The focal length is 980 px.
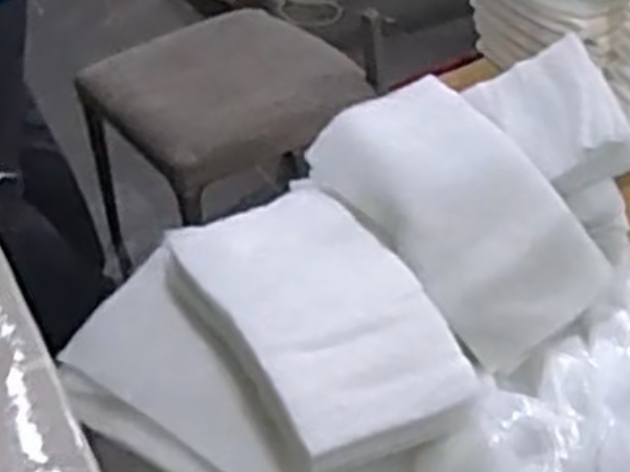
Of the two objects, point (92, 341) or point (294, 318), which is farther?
point (92, 341)

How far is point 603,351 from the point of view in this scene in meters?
1.404

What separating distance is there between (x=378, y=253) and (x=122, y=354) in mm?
407

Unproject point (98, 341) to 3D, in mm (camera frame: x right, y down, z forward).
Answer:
(-315, 153, 1538)

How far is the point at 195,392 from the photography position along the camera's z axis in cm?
138.9

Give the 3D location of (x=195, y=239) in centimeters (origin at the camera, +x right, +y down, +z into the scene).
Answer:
(-17.4, 0.2, 150.5)

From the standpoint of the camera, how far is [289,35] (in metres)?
1.963

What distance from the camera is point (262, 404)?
1265 mm

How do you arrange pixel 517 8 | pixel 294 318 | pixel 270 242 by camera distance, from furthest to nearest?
pixel 517 8 > pixel 270 242 > pixel 294 318

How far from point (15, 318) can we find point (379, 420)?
0.442 m

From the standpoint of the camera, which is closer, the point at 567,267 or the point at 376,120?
the point at 567,267

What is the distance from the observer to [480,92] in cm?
156.3

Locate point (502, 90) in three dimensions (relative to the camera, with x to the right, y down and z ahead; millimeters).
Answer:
(302, -232, 1541)

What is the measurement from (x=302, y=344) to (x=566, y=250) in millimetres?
423

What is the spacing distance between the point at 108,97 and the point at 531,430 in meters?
1.027

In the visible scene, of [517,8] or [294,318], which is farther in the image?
[517,8]

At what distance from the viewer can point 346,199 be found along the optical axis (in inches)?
60.82

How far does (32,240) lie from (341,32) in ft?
4.874

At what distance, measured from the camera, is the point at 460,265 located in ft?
4.633

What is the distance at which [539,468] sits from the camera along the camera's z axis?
132.3 cm

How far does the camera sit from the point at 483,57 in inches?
94.85

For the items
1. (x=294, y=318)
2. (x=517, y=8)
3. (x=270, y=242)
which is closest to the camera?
(x=294, y=318)

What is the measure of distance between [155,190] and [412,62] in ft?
2.539
